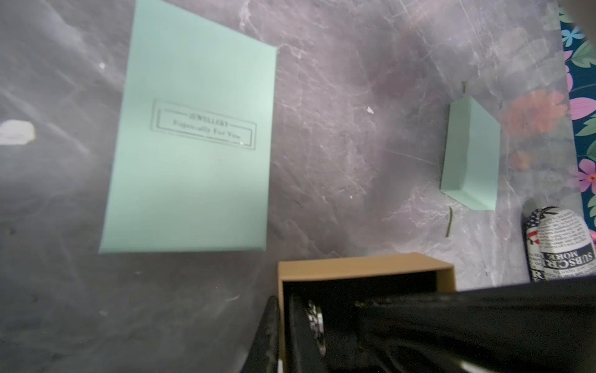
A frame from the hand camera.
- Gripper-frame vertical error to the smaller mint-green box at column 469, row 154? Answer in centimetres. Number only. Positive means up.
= 3.4
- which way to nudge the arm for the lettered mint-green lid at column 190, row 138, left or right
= left
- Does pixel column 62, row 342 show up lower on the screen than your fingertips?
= Yes.
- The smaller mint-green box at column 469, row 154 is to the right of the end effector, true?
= Yes.
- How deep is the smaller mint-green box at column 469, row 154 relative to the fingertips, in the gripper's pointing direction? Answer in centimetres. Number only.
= 9.8
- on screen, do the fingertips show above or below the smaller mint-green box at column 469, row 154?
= Below.
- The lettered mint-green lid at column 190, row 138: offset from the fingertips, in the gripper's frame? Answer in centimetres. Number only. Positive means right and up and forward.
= [-3.3, 7.0, 0.8]
